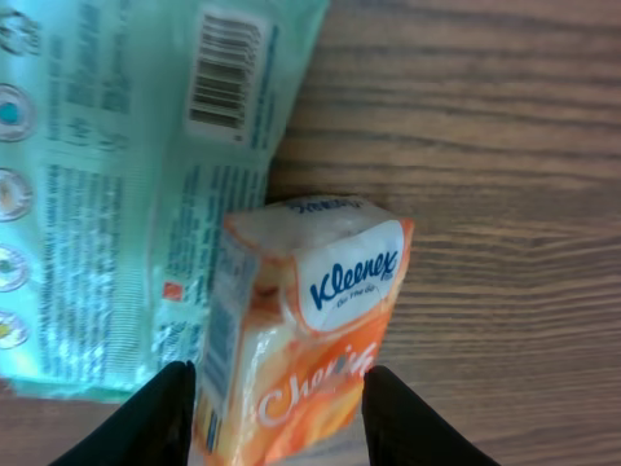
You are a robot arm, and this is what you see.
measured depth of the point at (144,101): 9.5 centimeters
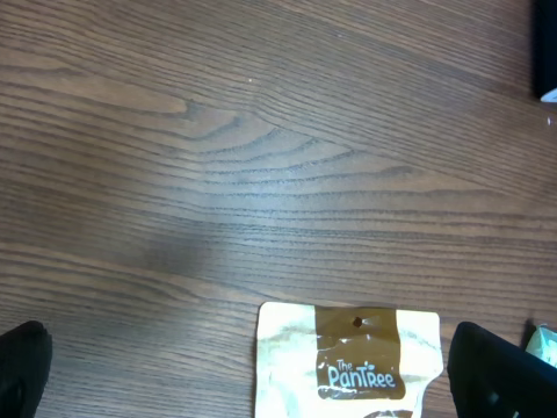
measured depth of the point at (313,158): 29.3 centimeters
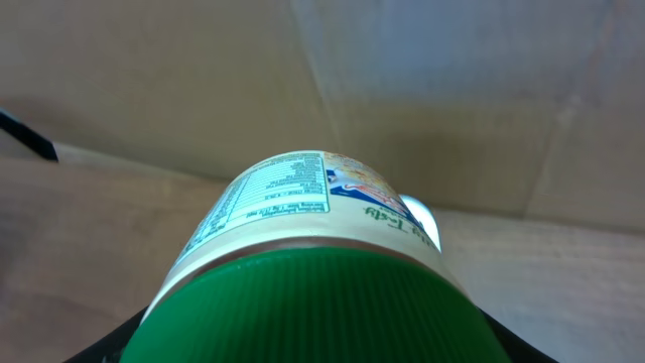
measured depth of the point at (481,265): 25.2 centimeters
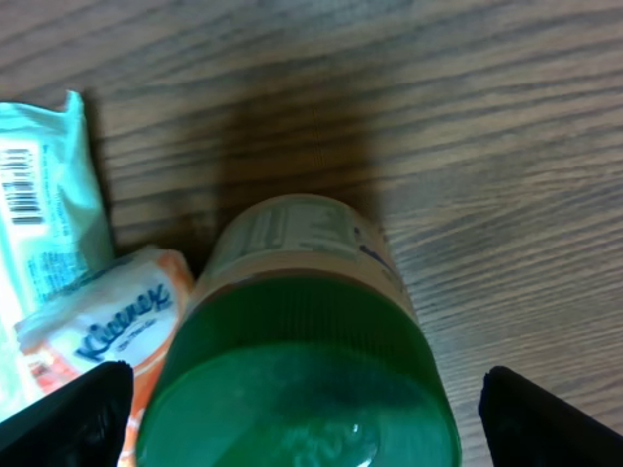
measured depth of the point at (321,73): 13.3 centimeters
